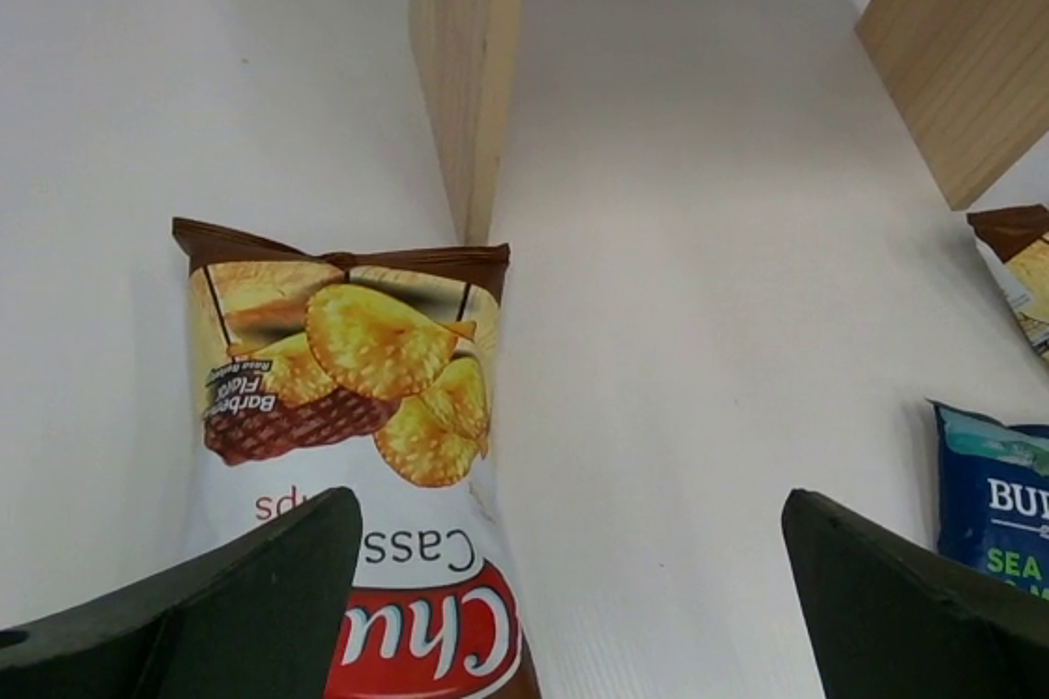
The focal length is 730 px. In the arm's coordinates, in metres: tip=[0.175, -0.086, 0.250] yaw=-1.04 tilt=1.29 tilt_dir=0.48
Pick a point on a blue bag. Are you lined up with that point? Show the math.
Blue bag: pixel (1029, 494)
Going straight down, the gripper lands at: (497, 634)
Error right in the image: about 0.313 m
Error up in the image: about 0.097 m
Image right, in the arm's axes = (cos(yaw), sin(yaw)) = (cos(-1.04), sin(-1.04)) = (0.506, -0.862)
Image up, in the arm's axes = (-sin(yaw), cos(yaw)) = (0.862, 0.506)
Move = error right * image right + error up * image up = 0.313 * (0.506, -0.862) + 0.097 * (0.862, 0.506) = (0.242, -0.221) m
Goal = tip + move = (0.175, -0.086) + (0.242, -0.221) = (0.417, -0.307) m
Distance to move = sqrt(0.242^2 + (-0.221)^2) = 0.328 m
Lined up (within 0.02 m)? 0.328 >= 0.02, so no
